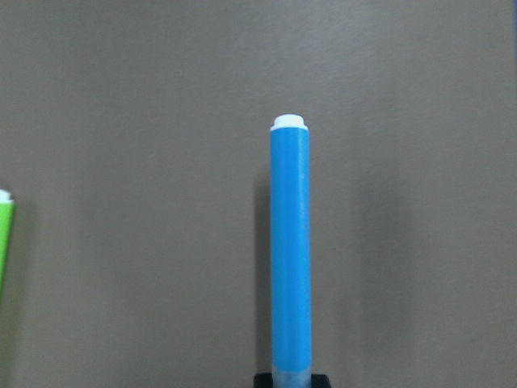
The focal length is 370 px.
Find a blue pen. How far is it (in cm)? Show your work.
Position in the image: (289, 132)
Edge pixels: (271, 251), (309, 251)
Size in pixels = 309 - 271 = 38 px
Physical size ≈ 1.4 cm
Distance = focal length * physical size / size in pixels = 370 * 1.4 / 38 = 13.6 cm
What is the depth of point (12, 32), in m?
0.204
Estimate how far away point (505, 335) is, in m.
0.183
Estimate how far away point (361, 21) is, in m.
0.199
